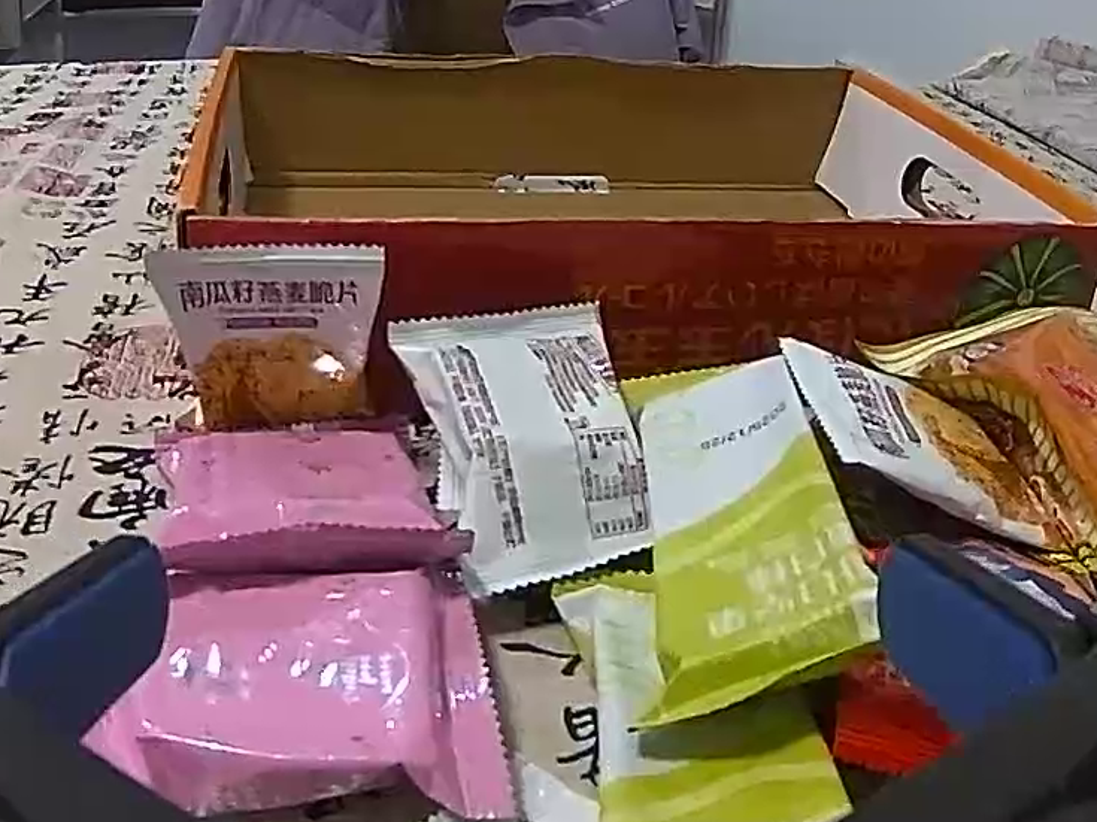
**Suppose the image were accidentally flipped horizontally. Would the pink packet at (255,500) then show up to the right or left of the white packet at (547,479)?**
right

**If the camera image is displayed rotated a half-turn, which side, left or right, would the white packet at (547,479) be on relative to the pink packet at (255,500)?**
left

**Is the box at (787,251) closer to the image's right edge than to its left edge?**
yes

